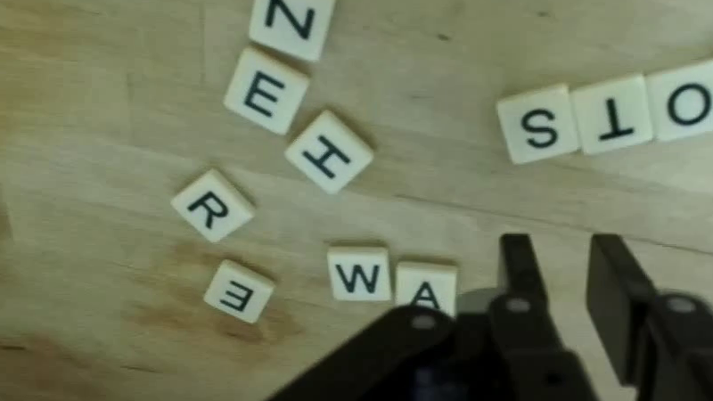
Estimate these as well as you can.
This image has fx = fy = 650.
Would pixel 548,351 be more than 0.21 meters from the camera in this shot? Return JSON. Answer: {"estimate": false}
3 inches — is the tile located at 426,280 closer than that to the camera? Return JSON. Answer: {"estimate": false}
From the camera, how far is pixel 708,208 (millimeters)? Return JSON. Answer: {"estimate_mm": 173}
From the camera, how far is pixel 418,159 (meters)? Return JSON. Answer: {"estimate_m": 0.184}
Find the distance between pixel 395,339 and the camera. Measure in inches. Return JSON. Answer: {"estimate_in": 4.5}
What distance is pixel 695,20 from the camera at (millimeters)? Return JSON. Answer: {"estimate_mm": 149}
